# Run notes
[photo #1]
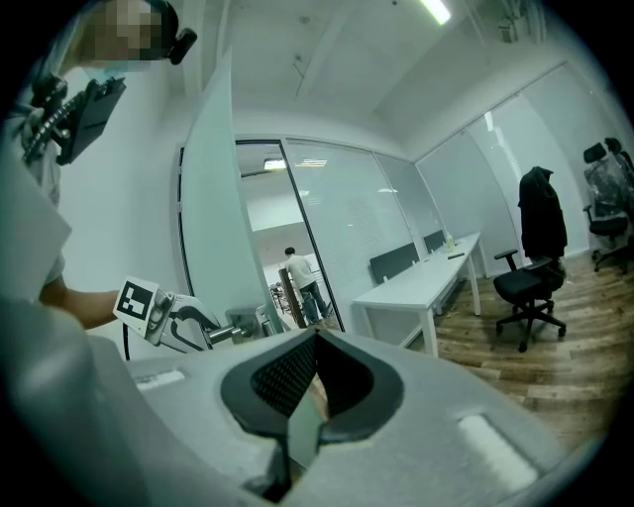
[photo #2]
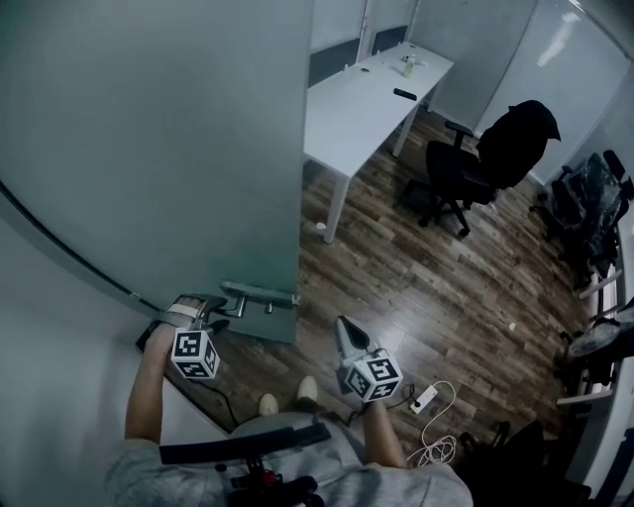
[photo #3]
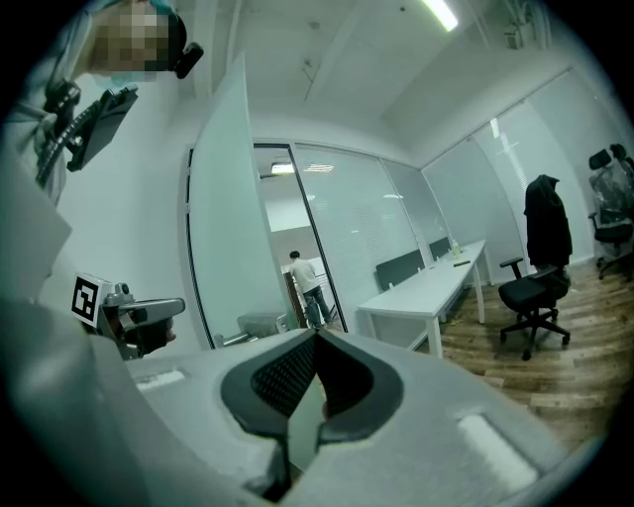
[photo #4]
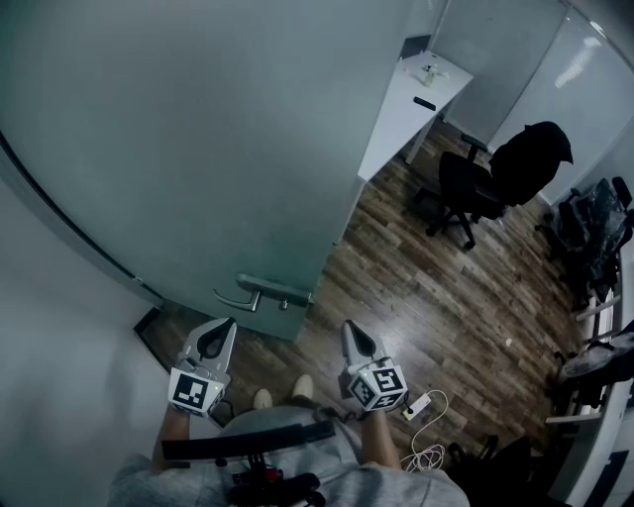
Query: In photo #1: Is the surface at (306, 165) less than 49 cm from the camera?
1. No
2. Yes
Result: 1
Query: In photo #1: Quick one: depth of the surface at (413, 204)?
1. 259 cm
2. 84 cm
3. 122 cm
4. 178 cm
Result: 4
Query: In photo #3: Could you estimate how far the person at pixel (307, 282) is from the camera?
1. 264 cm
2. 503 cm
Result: 1
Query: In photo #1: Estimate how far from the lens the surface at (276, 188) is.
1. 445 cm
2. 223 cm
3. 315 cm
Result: 3
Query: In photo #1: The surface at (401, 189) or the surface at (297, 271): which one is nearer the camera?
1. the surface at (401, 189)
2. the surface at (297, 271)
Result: 1
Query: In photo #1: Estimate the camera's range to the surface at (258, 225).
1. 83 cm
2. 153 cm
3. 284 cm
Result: 3
